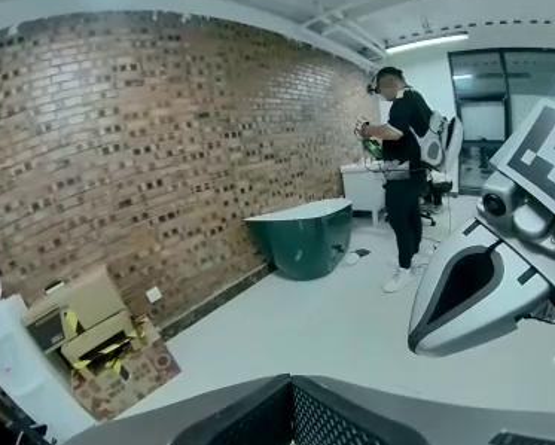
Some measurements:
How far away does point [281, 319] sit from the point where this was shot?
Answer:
Looks like 1512 millimeters.
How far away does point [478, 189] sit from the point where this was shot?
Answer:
Looks like 3459 millimeters.
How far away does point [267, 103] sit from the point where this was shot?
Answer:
Looks like 2110 millimeters.
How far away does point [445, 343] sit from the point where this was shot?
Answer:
Looks like 110 millimeters.
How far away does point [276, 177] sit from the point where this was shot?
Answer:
Looks like 2244 millimeters.
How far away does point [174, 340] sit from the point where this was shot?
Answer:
Looks like 1498 millimeters.
